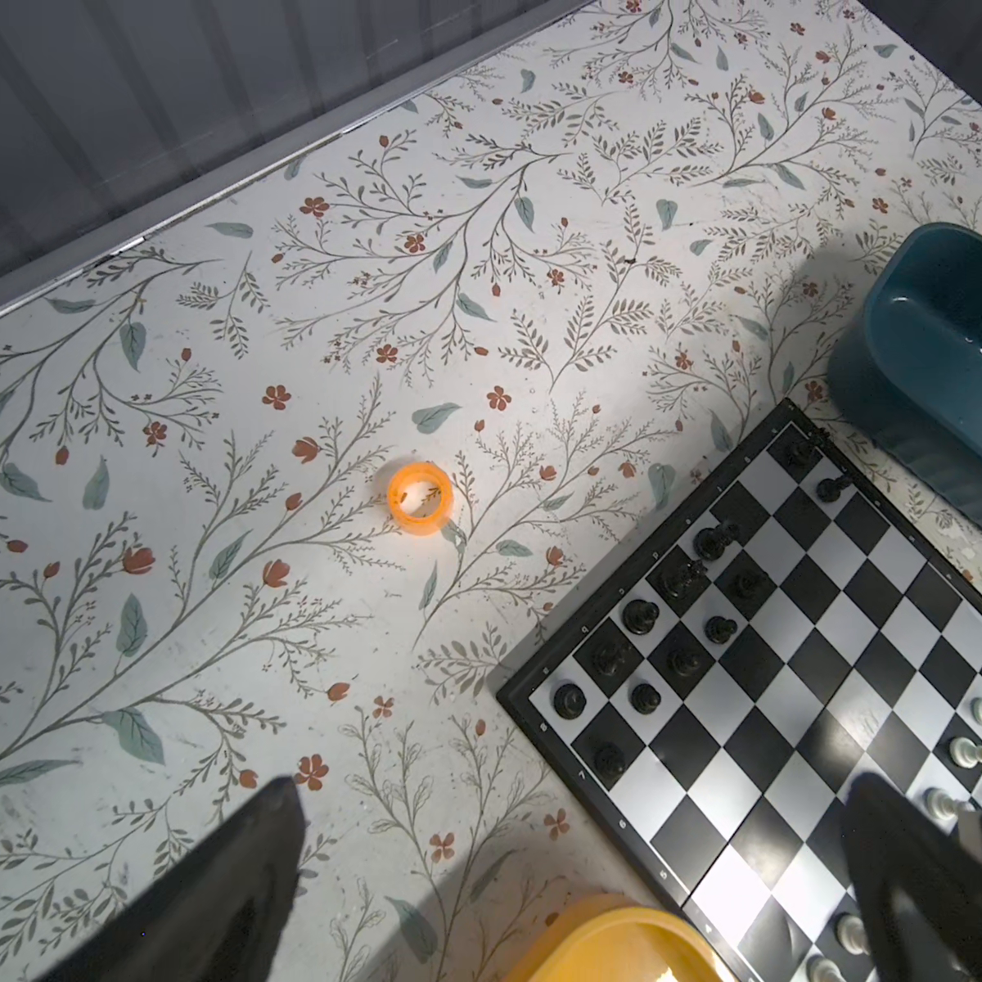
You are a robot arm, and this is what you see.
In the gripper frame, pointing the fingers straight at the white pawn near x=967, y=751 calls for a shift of 242 millimeters right and 194 millimeters down.
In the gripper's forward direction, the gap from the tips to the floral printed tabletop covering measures 187 millimeters.
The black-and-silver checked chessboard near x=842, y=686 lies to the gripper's right.
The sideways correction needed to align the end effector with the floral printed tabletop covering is 249 millimeters left.
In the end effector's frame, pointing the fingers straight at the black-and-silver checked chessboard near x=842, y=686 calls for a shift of 170 millimeters right and 167 millimeters down.
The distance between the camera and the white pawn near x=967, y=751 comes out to 334 millimeters.
